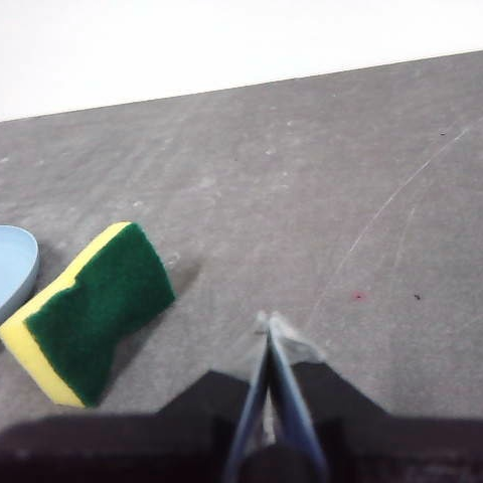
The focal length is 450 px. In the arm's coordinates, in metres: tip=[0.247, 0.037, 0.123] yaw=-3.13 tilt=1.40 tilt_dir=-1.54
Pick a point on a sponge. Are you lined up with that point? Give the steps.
Sponge: pixel (63, 334)
Spot straight below the gripper: below the picture
Offset right in the picture ≈ -0.125 m
Offset up in the picture ≈ 0.089 m
Picture right, in the arm's axes = (cos(yaw), sin(yaw)) = (cos(-3.13), sin(-3.13)) = (-1.000, -0.012)
Picture up, in the arm's axes = (-sin(yaw), cos(yaw)) = (0.012, -1.000)
Move = offset right * picture right + offset up * picture up = -0.125 * (-1.000, -0.012) + 0.089 * (0.012, -1.000) = (0.126, -0.087) m
Goal = tip + move = (0.247, 0.037) + (0.126, -0.087) = (0.373, -0.050) m
Distance to move = sqrt(0.126^2 + (-0.087)^2) = 0.153 m
Lined up (within 0.02 m)? 0.153 >= 0.02, so no
